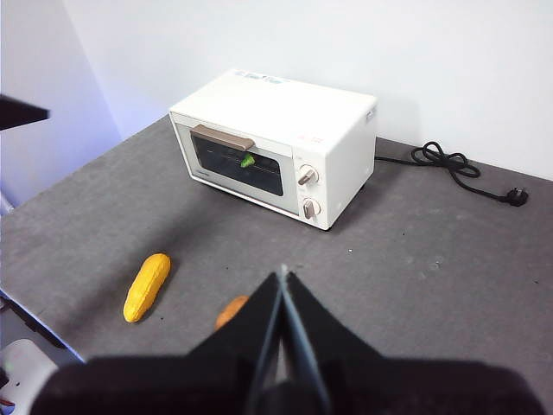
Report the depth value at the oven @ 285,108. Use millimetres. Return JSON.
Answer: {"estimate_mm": 728}
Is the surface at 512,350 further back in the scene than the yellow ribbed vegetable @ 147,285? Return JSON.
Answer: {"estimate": false}
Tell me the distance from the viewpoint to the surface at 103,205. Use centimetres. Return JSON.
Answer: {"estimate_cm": 88.5}
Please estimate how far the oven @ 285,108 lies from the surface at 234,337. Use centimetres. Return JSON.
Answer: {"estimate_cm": 67.6}
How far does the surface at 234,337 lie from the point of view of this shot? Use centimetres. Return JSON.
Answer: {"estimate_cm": 8.7}
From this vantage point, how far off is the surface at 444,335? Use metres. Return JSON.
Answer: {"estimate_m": 0.588}
